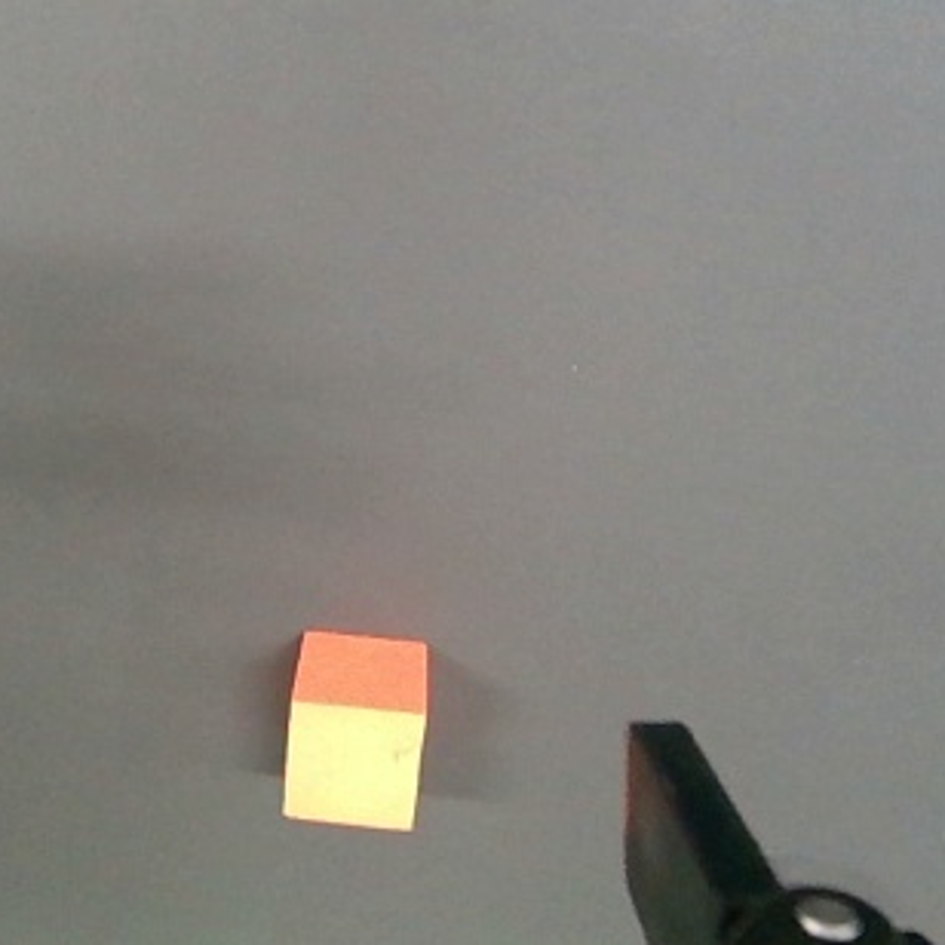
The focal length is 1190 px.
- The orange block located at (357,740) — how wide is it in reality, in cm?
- 6.0 cm
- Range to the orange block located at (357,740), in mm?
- 533 mm
